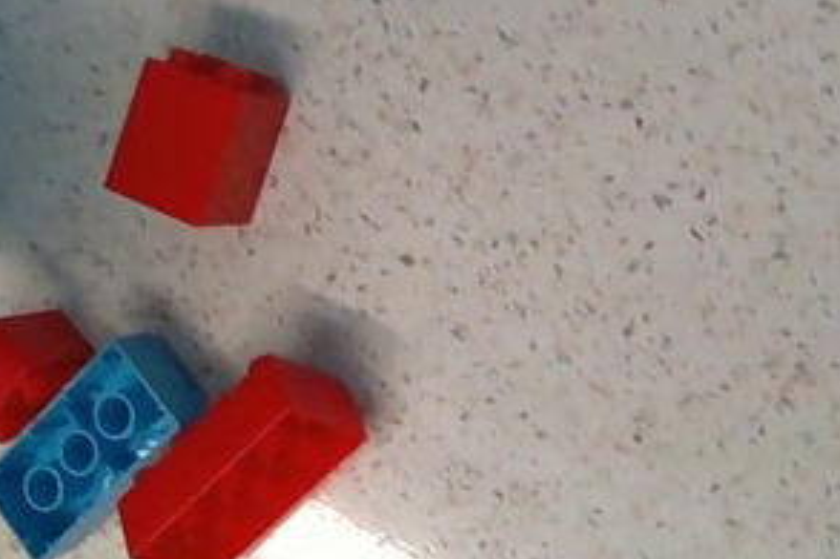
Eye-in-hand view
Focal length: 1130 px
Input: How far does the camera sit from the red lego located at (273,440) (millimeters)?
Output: 290mm
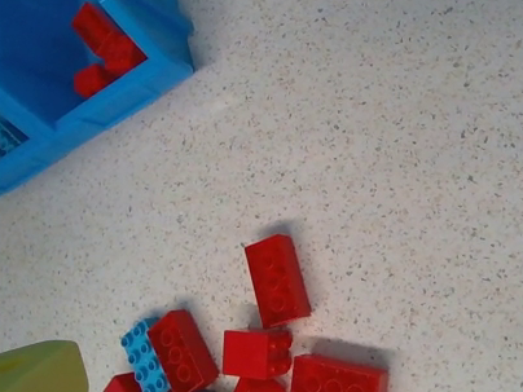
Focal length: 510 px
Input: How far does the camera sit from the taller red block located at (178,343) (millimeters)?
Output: 408mm
